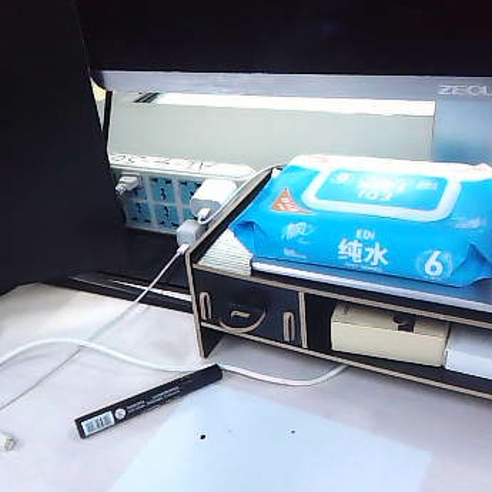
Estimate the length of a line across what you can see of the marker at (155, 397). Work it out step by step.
Actual span ≈ 13.9 cm
Opposite edges: (77, 429), (221, 371)
Span in the image = √((221 - 77)² + (429 - 371)²) = 155 px
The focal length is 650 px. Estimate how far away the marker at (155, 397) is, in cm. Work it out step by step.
Distance from the camera = focal length · actual span / span in the image = 650 · 13.9 / 155 = 58.3 cm
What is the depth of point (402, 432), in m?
0.53
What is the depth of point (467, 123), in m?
0.55
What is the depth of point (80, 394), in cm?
61.0
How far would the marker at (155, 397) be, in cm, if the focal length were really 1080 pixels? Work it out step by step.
Distance from the camera = focal length · actual span / span in the image = 1080 · 13.9 / 155 = 96.9 cm
